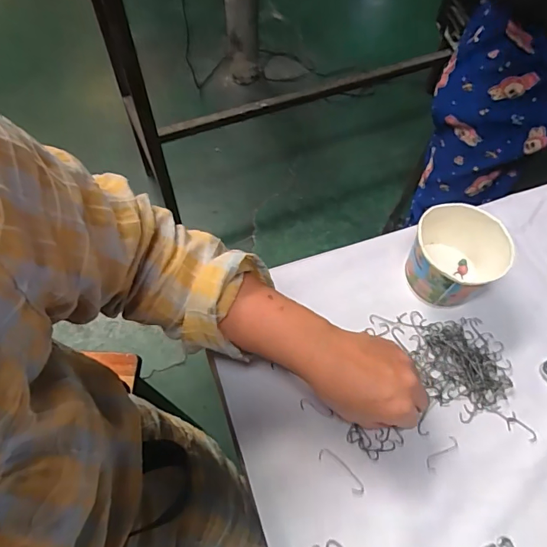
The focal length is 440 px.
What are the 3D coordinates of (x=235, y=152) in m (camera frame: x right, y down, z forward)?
(-0.144, -0.464, 1.699)

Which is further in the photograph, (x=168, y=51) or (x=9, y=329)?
(x=168, y=51)

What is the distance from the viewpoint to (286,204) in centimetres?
152.7

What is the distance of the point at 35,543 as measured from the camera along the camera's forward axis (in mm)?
225

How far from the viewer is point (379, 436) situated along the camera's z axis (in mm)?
415

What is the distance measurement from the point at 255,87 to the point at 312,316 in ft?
5.496

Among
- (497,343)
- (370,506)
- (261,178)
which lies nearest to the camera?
(370,506)

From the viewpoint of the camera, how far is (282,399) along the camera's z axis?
0.430 metres

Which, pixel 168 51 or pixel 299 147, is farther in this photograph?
pixel 168 51

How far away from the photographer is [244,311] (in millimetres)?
358

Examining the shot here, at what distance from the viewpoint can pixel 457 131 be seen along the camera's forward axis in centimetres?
84.5

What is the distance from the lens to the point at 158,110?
178.6 cm

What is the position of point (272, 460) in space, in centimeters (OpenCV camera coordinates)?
(-0.1, 16.9, 40.1)

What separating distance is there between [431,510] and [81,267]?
350 millimetres

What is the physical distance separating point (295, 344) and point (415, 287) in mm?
187

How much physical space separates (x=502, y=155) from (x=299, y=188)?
2.600ft

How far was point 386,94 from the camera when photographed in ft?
5.967

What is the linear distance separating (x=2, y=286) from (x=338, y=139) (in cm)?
161.5

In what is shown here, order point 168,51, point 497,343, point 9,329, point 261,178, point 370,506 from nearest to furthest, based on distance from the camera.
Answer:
point 9,329, point 370,506, point 497,343, point 261,178, point 168,51

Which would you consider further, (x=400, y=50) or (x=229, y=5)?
(x=400, y=50)

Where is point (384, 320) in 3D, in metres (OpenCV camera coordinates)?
(0.118, 0.050, 0.472)

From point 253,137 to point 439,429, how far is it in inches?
57.51

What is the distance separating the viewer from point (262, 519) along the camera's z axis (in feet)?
1.241
